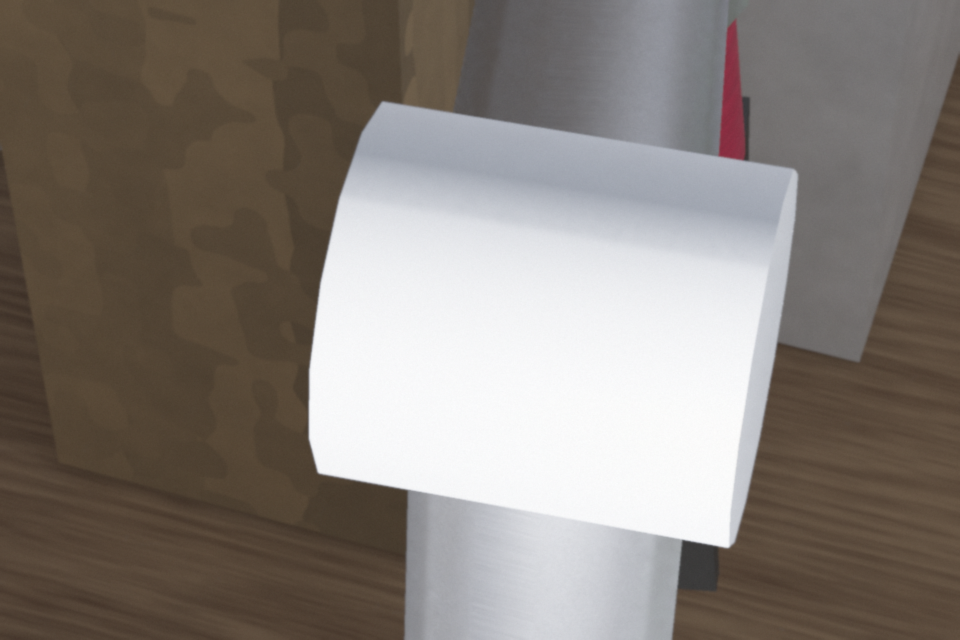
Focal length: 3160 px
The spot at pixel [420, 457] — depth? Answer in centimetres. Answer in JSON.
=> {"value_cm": 54}
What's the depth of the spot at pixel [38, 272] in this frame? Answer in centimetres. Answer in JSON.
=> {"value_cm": 201}
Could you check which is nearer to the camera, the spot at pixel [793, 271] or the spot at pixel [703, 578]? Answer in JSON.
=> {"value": "spot at pixel [703, 578]"}
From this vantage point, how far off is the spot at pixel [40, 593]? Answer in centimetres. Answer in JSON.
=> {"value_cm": 211}
